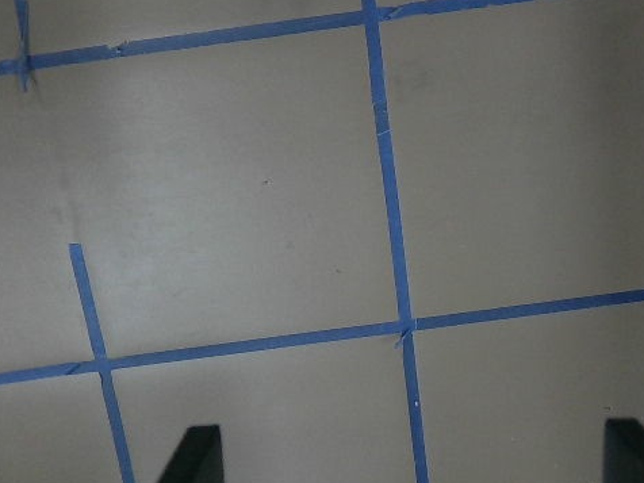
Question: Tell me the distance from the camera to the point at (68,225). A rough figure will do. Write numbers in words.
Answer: Four hundred ninety-two millimetres

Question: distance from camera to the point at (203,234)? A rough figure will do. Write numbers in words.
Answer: Four hundred ninety-one millimetres

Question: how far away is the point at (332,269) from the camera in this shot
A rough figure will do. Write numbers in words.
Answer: Four hundred ninety-four millimetres

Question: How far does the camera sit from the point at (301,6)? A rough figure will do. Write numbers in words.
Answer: Four hundred forty-four millimetres

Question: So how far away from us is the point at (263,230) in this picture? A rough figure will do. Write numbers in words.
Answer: Four hundred eighty-eight millimetres

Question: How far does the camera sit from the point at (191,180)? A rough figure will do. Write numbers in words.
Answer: Four hundred eighty millimetres

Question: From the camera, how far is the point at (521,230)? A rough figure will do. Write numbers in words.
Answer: Four hundred eighty millimetres

